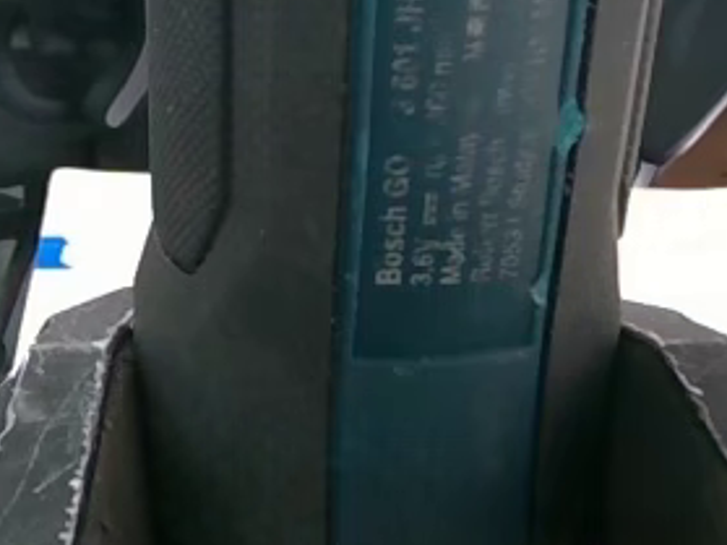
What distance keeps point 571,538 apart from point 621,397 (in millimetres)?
12

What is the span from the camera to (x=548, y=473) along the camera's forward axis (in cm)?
7.8

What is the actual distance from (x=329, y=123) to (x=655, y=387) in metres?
0.032

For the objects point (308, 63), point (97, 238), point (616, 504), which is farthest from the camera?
point (97, 238)

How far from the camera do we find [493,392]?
7.1 centimetres

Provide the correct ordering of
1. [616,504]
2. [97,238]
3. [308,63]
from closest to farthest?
1. [308,63]
2. [616,504]
3. [97,238]

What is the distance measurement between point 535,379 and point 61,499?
0.033 metres

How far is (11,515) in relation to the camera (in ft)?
0.202

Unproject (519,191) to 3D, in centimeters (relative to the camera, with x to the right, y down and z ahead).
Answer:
(1.0, -0.5, 6.5)

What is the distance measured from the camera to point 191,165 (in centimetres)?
6.7

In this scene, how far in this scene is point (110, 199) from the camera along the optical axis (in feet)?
2.270

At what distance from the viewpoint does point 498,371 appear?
0.232 feet

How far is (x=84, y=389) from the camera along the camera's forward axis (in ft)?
0.234

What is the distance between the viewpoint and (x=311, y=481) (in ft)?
0.238

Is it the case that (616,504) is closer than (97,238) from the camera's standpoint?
Yes

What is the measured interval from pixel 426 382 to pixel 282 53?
24 mm

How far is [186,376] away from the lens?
0.242 ft

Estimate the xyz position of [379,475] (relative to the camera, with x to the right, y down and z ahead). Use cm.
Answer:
(0.1, 1.4, 7.2)

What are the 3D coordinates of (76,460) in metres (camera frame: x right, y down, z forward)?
(-0.018, 0.012, 0.064)

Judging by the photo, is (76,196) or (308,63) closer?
(308,63)
